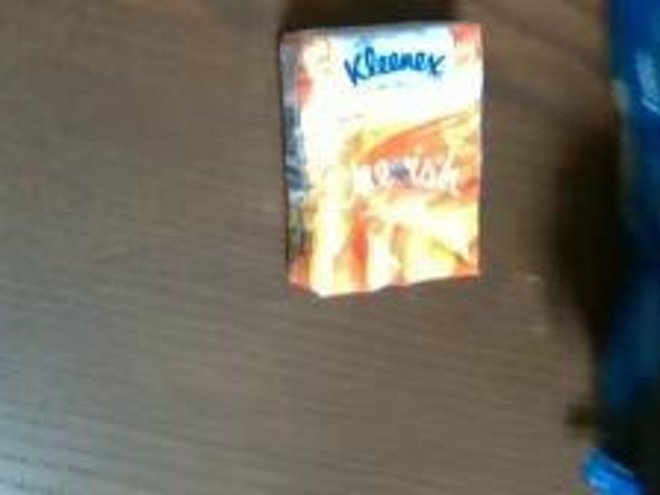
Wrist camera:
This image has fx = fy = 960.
Comparing the point at column 620, row 134 and the point at column 69, row 66, the smaller distance from the camera belongs to the point at column 69, row 66.
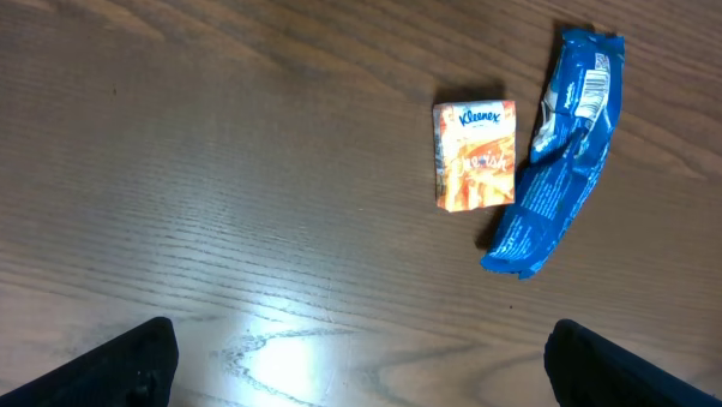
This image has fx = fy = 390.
Comparing the point at column 456, row 235 and the point at column 65, row 82, the smaller distance from the camera belongs to the point at column 65, row 82.
